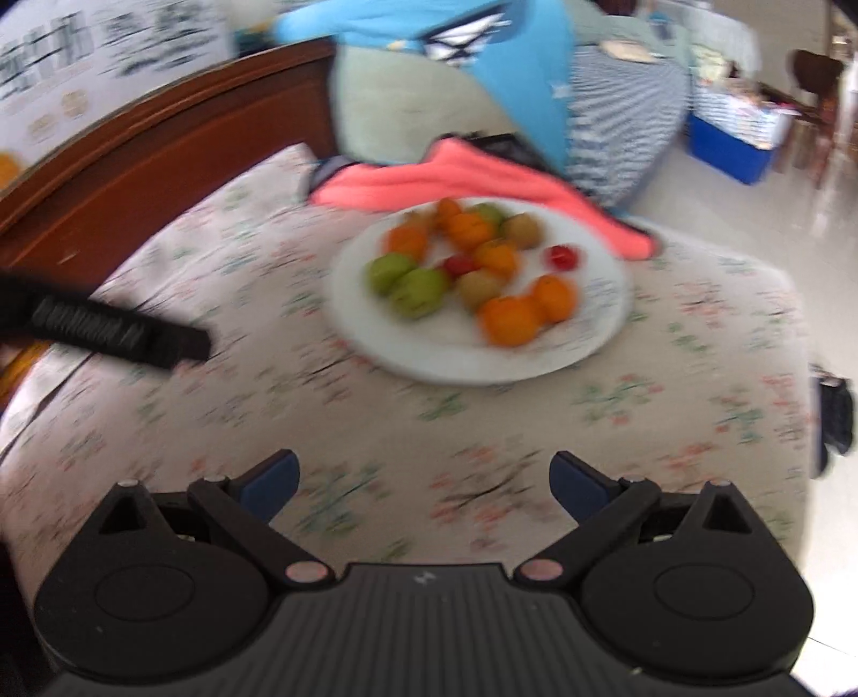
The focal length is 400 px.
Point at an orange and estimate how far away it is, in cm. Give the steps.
Position in the image: (510, 320)
Opposite edges: (482, 333), (536, 310)
Span in pixels = √((536 − 482)² + (333 − 310)²) = 59 px
True span ≈ 3.2 cm
Distance = focal length × true span ÷ span in pixels = 400 × 3.2 ÷ 59 = 21.7 cm
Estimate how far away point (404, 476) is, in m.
0.185
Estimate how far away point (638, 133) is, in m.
0.638
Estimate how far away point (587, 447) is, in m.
0.186
